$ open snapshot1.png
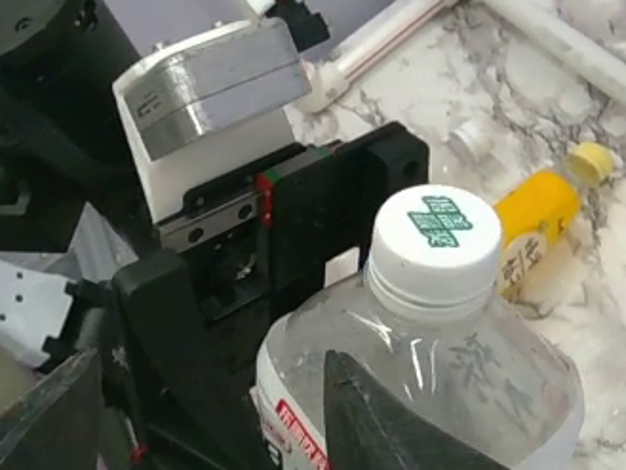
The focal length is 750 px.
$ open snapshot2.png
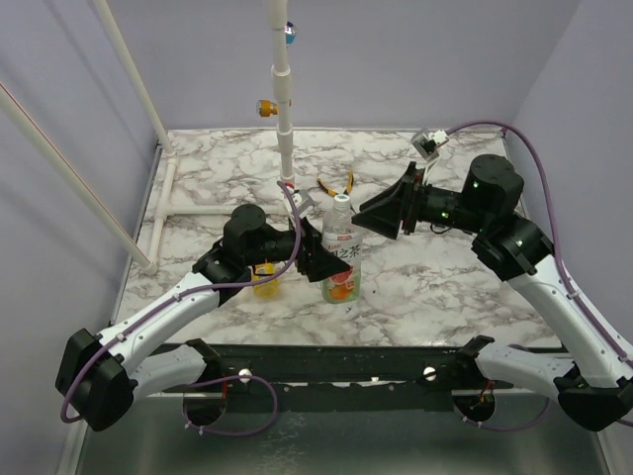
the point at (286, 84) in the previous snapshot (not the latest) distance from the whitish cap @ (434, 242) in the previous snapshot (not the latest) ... 2.6 inches
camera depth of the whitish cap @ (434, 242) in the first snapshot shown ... 6.8 inches
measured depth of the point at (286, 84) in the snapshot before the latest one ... 8.2 inches
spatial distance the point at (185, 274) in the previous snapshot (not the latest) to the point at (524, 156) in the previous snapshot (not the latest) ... 18.2 inches
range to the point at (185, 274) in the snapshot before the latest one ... 8.5 inches
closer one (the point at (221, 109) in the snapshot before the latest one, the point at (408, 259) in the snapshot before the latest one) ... the point at (408, 259) in the snapshot before the latest one
